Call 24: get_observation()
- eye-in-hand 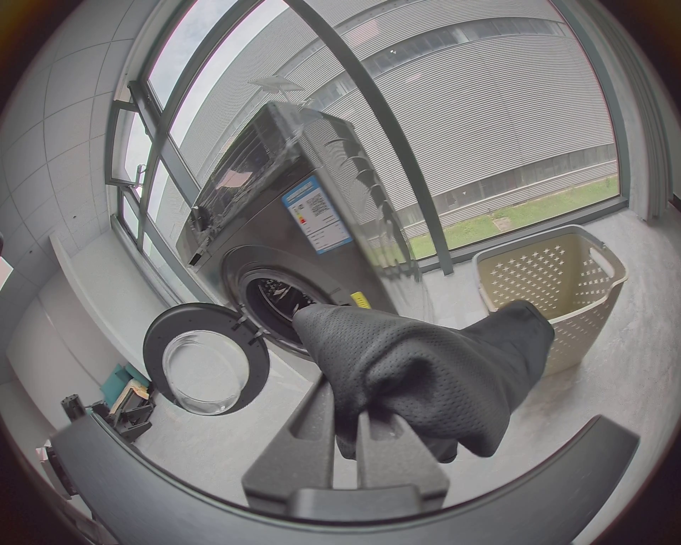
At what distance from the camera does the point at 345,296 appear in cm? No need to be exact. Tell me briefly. Roughly 35 cm from the viewpoint.
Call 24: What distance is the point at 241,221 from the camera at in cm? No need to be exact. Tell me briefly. About 31 cm.
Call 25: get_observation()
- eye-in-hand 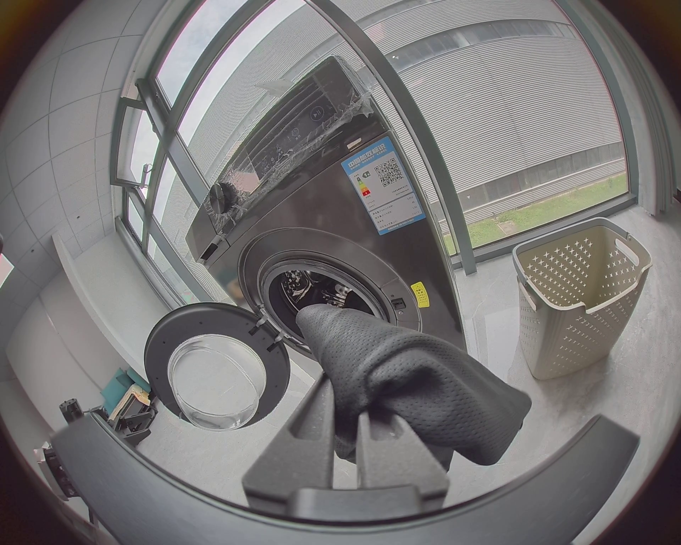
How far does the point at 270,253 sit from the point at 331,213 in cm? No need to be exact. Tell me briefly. The distance is about 17 cm.
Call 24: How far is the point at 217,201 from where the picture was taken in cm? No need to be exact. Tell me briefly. Its depth is about 30 cm.
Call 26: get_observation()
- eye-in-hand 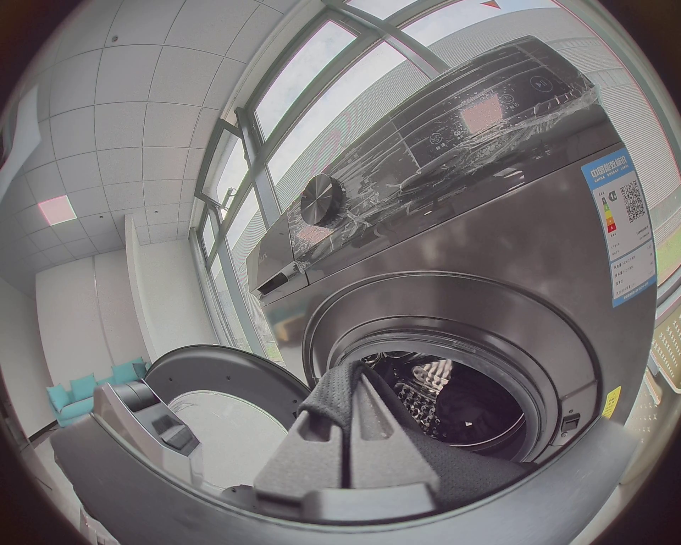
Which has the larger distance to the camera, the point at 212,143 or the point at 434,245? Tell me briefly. The point at 212,143 lies farther out.
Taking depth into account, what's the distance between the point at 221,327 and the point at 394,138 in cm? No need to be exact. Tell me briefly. Around 391 cm.
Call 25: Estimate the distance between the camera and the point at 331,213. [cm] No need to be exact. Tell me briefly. 25 cm or so.
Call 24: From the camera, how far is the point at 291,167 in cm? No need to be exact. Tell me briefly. Depth: 23 cm.
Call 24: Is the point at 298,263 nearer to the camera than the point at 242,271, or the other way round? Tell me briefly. The point at 298,263 is closer.
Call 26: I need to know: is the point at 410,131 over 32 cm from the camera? no
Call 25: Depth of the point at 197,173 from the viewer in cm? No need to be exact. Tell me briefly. Its depth is about 116 cm.
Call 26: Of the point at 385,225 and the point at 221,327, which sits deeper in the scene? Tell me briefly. The point at 221,327 is further.
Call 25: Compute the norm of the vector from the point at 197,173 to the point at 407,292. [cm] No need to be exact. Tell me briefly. 177 cm
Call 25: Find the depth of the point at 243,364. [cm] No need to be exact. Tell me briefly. Roughly 44 cm.
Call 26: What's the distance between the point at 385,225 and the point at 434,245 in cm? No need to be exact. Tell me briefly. Approximately 5 cm.
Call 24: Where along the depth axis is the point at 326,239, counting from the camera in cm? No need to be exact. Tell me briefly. That's 28 cm.
